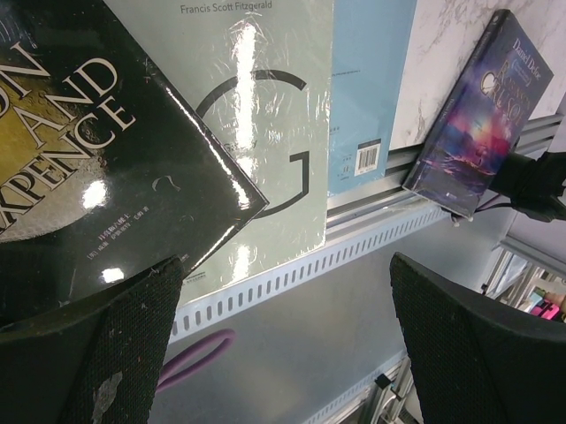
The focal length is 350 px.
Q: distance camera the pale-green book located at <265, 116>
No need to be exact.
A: 22 cm
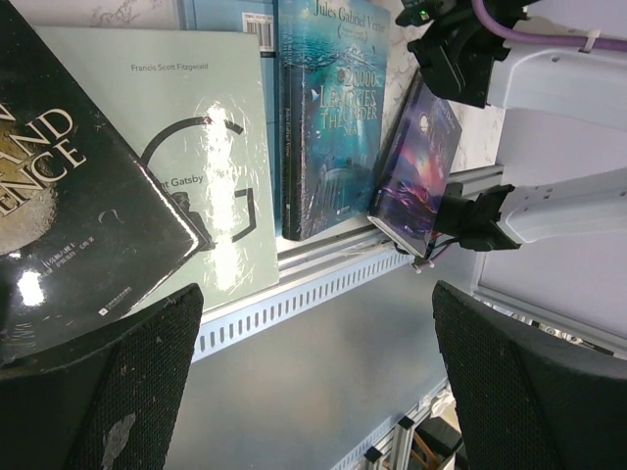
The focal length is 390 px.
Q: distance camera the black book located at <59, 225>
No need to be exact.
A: 23 cm
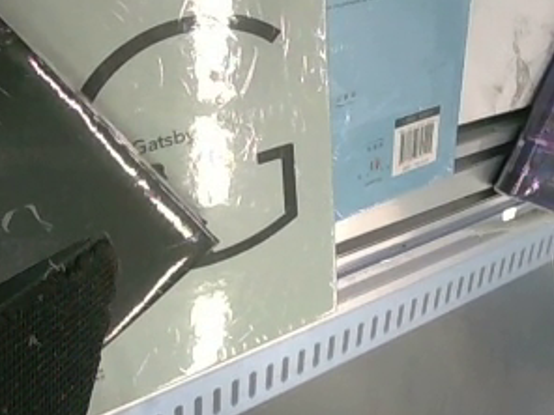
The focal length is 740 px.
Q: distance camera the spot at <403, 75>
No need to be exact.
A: 35 cm
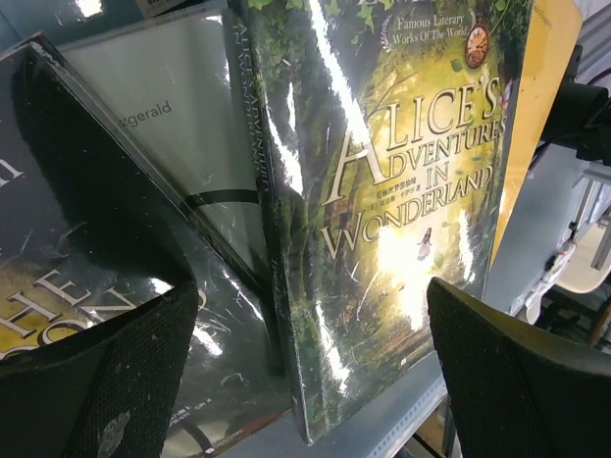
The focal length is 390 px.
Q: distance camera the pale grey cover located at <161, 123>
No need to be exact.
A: 13 cm
